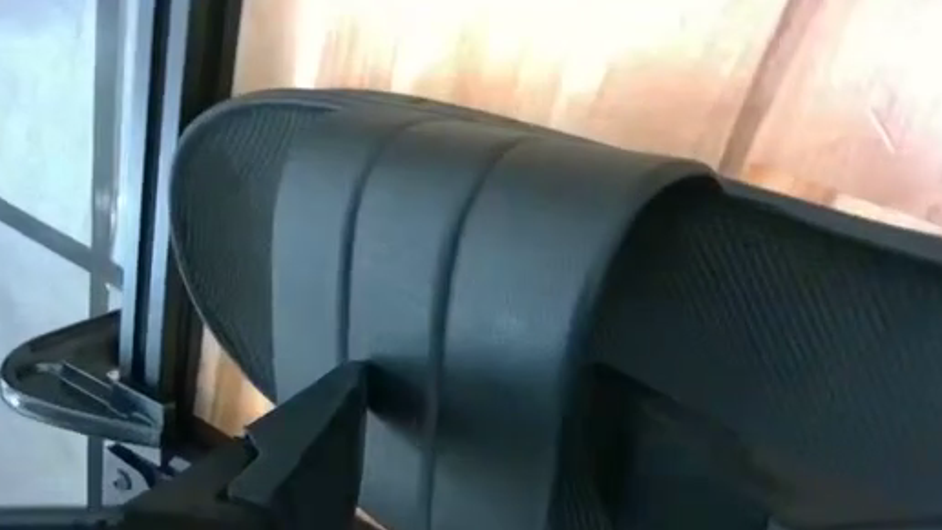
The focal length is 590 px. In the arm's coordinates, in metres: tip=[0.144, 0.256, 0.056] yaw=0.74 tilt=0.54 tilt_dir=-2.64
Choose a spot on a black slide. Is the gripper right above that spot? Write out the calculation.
Black slide: pixel (565, 315)
Spot straight below the gripper: (476, 387)
Gap right in the image ~ 0.019 m
Gap up in the image ~ 0.019 m
Image right, in the arm's axes = (cos(yaw), sin(yaw)) = (cos(0.74), sin(0.74)) = (0.738, 0.674)
Image up, in the arm's axes = (-sin(yaw), cos(yaw)) = (-0.674, 0.738)
Move = gap right * image right + gap up * image up = 0.019 * (0.738, 0.674) + 0.019 * (-0.674, 0.738) = (0.001, 0.027) m
New position = tip + move = (0.144, 0.256) + (0.001, 0.027) = (0.145, 0.283) m
Length of the move = sqrt(0.001**2 + 0.027**2) = 0.027 m
Lined up (within 0.02 m)? 0.027 >= 0.02, so no
